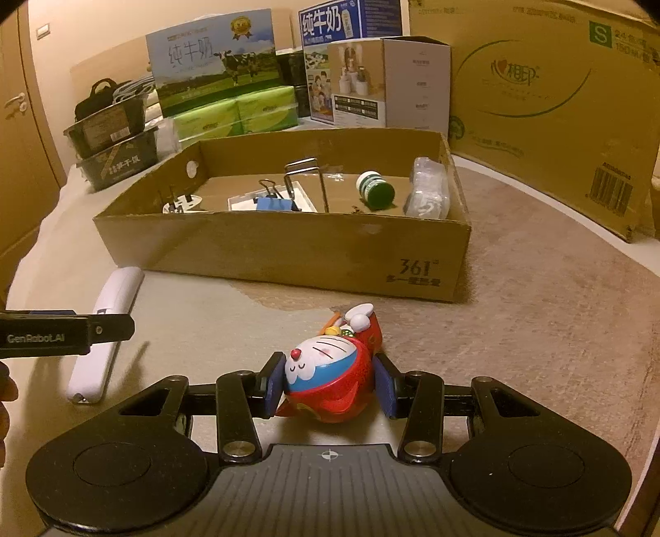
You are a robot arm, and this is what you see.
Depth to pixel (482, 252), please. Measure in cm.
24.9 cm
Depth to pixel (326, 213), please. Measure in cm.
18.2 cm
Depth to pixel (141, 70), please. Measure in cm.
107.3 cm
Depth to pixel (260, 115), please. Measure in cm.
55.8 cm
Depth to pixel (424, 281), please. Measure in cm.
20.2 cm
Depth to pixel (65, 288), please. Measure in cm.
26.8 cm
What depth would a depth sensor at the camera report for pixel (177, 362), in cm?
19.0 cm
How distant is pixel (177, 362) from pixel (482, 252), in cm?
26.1 cm
